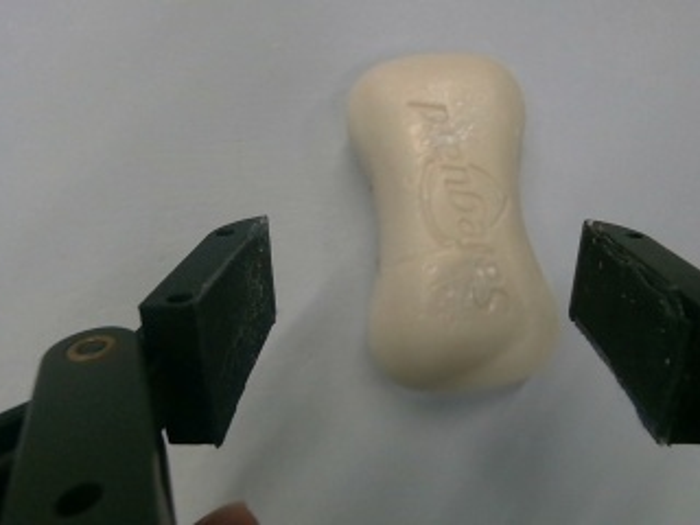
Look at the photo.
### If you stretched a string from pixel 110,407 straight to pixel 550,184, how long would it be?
Approx. 13.9 centimetres.

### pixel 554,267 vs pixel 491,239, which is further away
Pixel 554,267.

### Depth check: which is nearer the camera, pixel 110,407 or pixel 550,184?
Pixel 110,407.

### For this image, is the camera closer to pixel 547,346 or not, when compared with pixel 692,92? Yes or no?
Yes.

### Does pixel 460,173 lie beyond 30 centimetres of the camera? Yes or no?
No.

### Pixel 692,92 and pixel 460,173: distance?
Approx. 10.5 centimetres.

